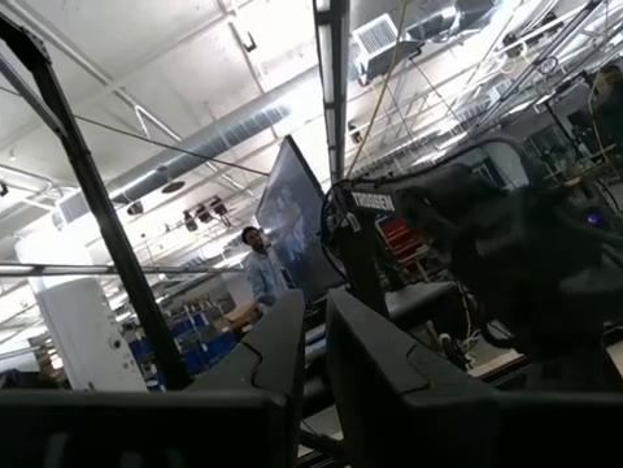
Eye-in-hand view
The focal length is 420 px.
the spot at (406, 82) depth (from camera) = 17 feet
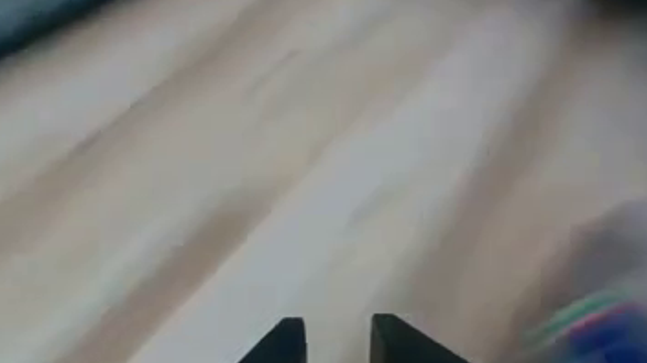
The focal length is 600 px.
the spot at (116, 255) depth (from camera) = 1 foot
